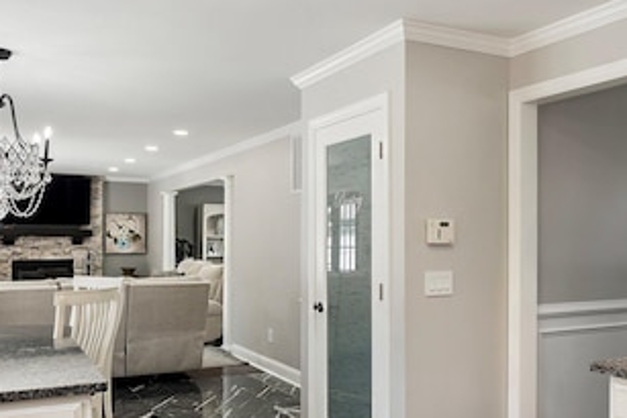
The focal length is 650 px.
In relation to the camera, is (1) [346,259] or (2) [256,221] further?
(2) [256,221]

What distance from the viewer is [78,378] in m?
1.91

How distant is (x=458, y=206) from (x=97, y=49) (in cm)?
224

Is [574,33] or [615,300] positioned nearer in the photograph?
[574,33]

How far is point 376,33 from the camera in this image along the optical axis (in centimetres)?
345

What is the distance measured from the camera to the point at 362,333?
11.6 feet

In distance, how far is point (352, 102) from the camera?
372cm

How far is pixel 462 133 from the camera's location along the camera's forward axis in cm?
342

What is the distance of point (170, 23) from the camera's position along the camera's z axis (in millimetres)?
3370

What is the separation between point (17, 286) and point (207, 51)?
2.70 metres

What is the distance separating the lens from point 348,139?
374 cm

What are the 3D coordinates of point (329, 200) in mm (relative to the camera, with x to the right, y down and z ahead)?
(98, -39, 3875)

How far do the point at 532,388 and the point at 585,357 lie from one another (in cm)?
51

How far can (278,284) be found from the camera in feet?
21.3

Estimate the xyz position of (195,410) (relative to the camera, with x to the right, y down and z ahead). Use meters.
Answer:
(-0.92, 1.58, 4.93)

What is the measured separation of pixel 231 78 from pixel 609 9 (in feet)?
7.80

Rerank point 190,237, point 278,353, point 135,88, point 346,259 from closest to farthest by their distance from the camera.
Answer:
point 346,259
point 135,88
point 278,353
point 190,237

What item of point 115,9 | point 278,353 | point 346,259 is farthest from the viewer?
point 278,353

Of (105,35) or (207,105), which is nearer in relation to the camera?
(105,35)

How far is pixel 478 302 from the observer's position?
340 centimetres

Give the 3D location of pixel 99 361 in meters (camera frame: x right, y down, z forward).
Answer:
(-1.27, 0.91, 3.78)

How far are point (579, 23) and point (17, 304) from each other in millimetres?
4475

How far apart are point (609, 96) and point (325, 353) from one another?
229 centimetres
